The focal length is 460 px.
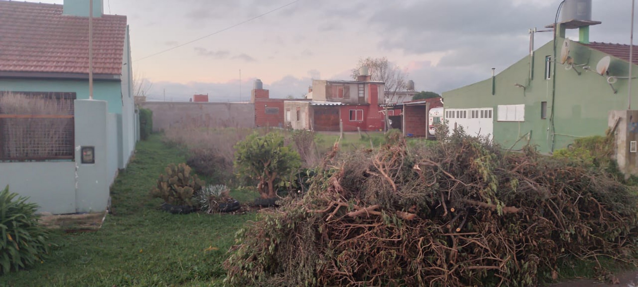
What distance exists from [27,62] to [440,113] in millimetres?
22993

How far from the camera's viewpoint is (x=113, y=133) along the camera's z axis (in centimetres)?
1065

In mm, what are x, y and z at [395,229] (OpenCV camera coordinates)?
(720, 807, 4312)

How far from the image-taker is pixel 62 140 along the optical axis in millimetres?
7590

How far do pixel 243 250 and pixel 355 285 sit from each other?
4.05ft

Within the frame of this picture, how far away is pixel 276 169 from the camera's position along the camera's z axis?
29.3ft

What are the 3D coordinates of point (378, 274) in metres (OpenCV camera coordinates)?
(0.56, 1.22, 4.27)

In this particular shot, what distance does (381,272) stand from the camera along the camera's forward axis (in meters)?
4.26

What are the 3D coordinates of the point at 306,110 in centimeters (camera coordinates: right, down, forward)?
(-113, -293, 4059)

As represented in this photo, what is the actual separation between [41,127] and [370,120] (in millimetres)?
35740

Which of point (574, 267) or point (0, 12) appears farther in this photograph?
point (0, 12)

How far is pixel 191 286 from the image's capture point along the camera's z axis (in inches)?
189

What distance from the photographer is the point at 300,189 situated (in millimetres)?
8703

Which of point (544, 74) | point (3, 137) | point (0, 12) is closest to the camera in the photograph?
point (3, 137)

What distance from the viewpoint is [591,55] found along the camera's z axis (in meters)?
17.3

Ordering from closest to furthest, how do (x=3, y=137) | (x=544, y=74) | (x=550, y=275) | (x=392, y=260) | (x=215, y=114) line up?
(x=392, y=260) < (x=550, y=275) < (x=3, y=137) < (x=544, y=74) < (x=215, y=114)

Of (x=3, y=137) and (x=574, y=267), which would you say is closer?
(x=574, y=267)

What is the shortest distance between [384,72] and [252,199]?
51.8 metres

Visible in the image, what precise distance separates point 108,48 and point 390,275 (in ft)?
38.8

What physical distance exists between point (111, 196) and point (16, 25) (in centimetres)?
823

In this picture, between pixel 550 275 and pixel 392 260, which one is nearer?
pixel 392 260

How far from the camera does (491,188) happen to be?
14.8ft

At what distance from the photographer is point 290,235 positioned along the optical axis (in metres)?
4.53
